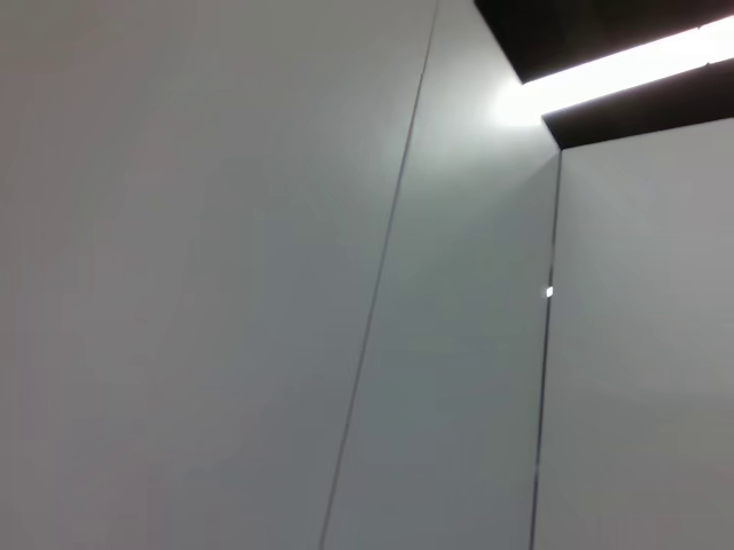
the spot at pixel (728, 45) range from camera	256.9 centimetres
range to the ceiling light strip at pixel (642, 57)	274.2 centimetres
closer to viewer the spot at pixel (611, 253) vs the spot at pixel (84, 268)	The spot at pixel (84, 268)
